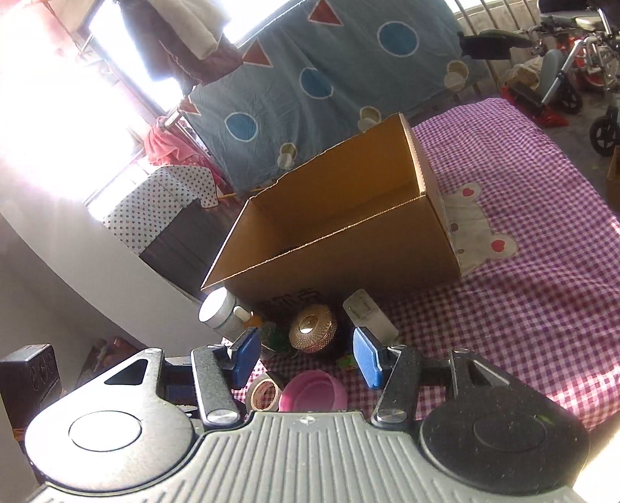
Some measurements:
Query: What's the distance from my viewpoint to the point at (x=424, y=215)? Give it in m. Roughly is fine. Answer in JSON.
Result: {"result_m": 0.22}
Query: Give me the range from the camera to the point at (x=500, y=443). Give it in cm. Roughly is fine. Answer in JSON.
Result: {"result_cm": 4}
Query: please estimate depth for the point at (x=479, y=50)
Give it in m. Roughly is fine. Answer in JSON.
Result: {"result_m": 0.77}
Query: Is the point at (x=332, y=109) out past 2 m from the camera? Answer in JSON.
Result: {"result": false}
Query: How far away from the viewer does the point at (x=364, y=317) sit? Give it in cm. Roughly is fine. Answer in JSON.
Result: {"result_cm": 26}
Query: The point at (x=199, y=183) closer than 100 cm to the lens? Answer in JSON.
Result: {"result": false}
